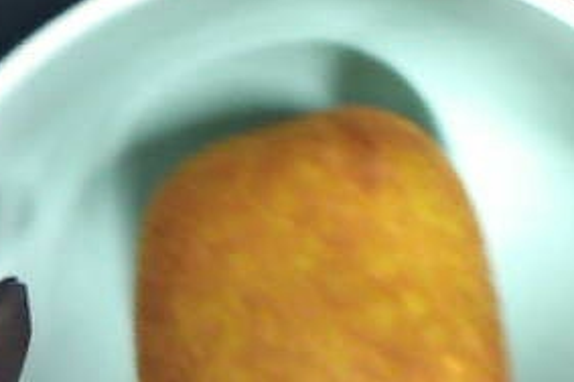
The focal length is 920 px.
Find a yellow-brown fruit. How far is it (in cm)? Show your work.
Position in the image: (321, 330)
Opposite edges: (136, 334), (501, 334)
Apparent size = 501 - 136 = 365 px
Physical size ~ 5.4 cm
Distance = focal length * physical size / apparent size = 920 * 5.4 / 365 = 13.6 cm
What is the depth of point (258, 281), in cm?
12.7
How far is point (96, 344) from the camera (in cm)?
16.7
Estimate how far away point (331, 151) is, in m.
0.135
